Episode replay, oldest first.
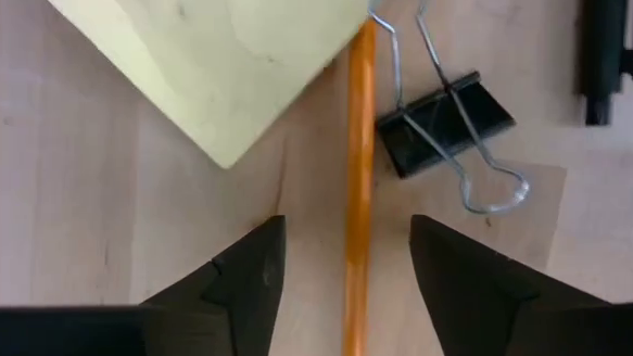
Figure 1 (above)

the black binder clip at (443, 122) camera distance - 4.0 inches
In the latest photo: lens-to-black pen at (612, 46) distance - 3.8 inches
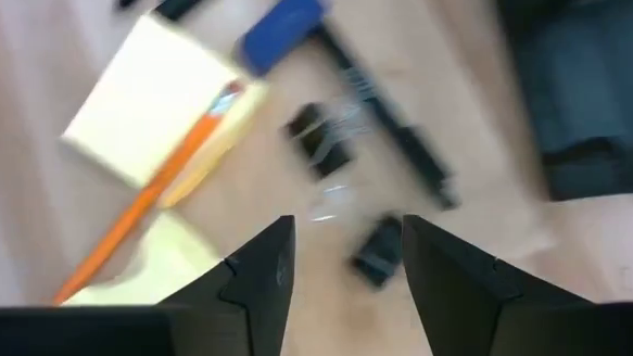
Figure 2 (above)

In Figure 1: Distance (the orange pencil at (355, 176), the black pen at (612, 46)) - 3.2 inches
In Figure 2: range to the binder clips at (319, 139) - 6.6 inches
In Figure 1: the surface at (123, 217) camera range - 4.3 inches
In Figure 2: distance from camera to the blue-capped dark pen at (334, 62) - 6.9 inches
